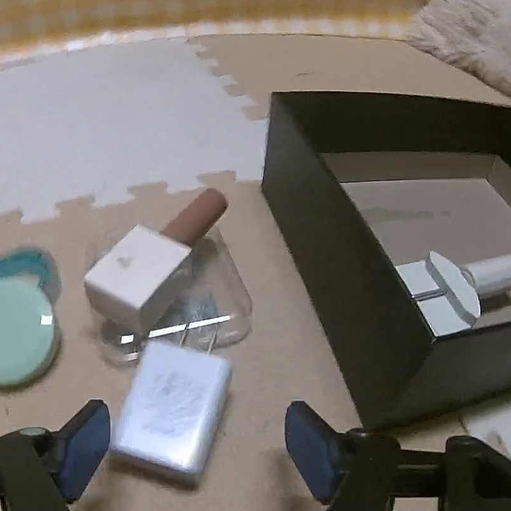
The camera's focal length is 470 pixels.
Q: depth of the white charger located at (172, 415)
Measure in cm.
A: Approx. 16.4 centimetres.
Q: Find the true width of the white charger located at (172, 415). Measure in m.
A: Approx. 0.035 metres.
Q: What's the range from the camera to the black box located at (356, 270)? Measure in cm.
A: Approx. 17.9 centimetres.
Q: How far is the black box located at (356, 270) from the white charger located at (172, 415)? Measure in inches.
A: Approx. 3.6 inches.
